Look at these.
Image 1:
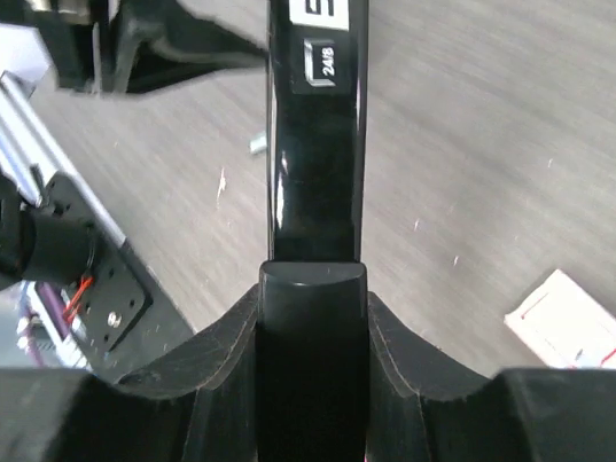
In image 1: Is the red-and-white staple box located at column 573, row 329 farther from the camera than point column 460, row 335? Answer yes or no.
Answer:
no
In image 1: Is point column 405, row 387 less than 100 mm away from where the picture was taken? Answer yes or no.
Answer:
yes
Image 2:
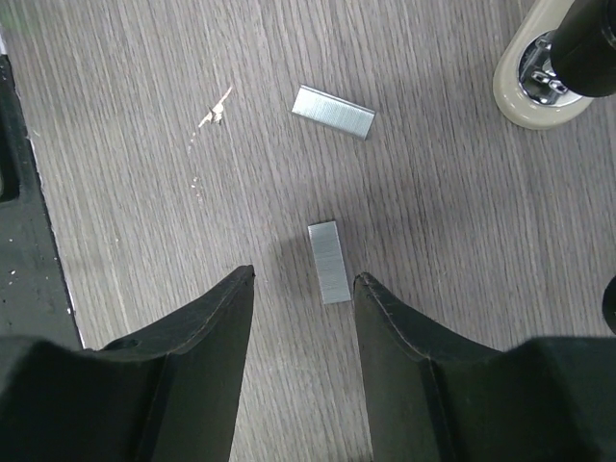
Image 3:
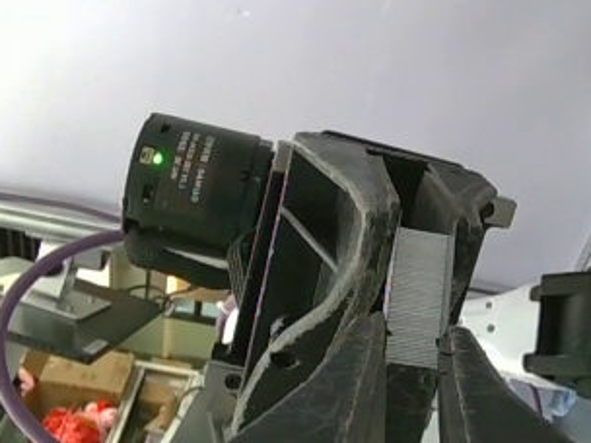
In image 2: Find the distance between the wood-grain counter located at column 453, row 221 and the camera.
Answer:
161 mm
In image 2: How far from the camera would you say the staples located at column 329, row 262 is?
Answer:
169 mm
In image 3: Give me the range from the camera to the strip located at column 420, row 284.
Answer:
151 mm
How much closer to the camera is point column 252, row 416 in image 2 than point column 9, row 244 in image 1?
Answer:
141 mm
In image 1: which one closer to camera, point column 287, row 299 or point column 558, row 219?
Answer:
point column 287, row 299
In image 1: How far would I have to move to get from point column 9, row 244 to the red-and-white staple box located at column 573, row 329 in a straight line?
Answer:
370 mm
